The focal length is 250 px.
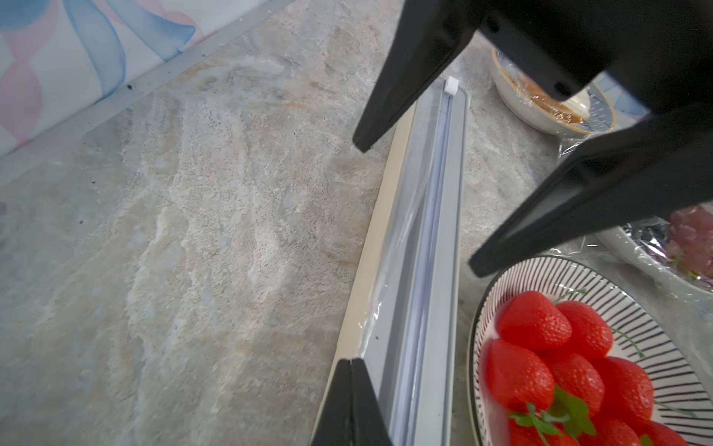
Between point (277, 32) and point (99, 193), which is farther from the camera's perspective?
point (277, 32)

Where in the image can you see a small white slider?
(450,86)

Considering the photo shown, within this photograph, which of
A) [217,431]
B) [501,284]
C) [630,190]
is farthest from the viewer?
[501,284]

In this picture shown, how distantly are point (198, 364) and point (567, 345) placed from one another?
0.816ft

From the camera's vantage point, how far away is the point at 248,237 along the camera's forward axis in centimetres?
18.7

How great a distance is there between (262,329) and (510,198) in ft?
0.934

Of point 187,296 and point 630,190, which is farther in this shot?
point 187,296

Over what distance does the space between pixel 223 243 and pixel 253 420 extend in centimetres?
10.6

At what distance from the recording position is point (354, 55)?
332 mm

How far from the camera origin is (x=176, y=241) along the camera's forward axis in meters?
0.172

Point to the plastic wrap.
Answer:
[375,298]

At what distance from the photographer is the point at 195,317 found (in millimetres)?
156

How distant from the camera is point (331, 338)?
0.171m

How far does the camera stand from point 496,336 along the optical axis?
0.189m

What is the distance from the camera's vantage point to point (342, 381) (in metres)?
0.080

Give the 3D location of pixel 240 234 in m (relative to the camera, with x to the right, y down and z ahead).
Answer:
(-0.083, 0.005, 0.186)

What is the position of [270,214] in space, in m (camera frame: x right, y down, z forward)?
(-0.064, -0.009, 0.199)

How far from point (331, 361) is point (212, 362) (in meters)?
0.071

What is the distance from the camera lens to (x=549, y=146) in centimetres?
35.6
